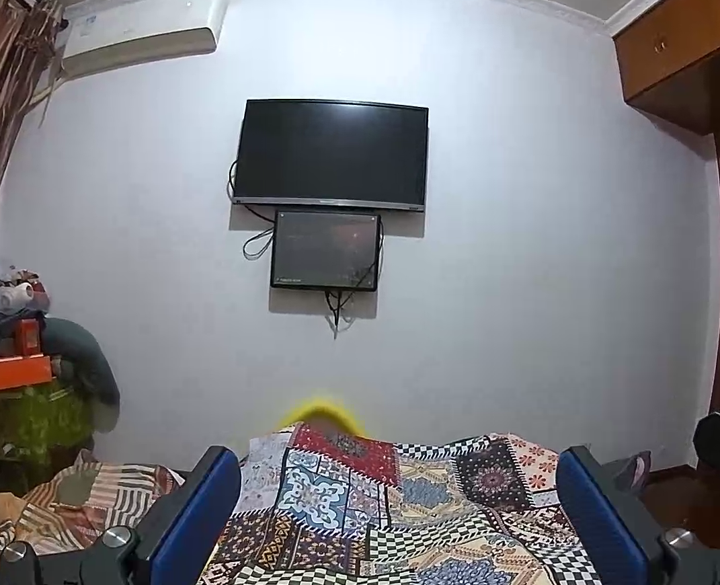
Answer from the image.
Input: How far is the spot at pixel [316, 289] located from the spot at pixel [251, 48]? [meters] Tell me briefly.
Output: Looks like 1.14 m.
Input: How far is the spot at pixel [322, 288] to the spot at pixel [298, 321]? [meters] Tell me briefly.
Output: Estimated: 0.17 m.
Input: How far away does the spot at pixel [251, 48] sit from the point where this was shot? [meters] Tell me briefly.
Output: 1.58 m or so.
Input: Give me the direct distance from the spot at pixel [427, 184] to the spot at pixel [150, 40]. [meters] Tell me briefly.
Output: Roughly 1.44 m.
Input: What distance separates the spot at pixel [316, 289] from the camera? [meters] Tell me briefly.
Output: Depth: 1.56 m.
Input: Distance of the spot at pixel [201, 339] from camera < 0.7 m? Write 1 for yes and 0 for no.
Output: 0
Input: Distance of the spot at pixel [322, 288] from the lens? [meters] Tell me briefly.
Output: 1.54 m or so.
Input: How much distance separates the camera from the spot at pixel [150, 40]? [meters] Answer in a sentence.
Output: It's roughly 1.45 m from the lens.
